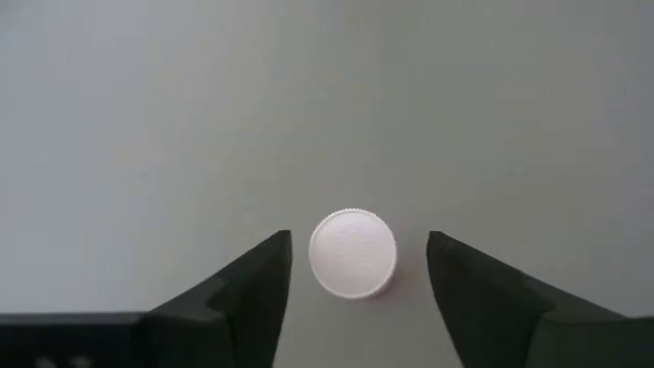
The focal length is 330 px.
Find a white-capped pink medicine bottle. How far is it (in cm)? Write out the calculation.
Pixel: (353, 253)
Edge pixels: (353, 209), (353, 299)
Apparent size = 299 − 209 = 90 px
Actual size ≈ 2.7 cm
Distance = focal length × actual size ÷ apparent size = 330 × 2.7 ÷ 90 = 9.9 cm
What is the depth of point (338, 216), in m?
0.103
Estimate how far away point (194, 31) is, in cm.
22.6
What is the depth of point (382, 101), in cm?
18.2
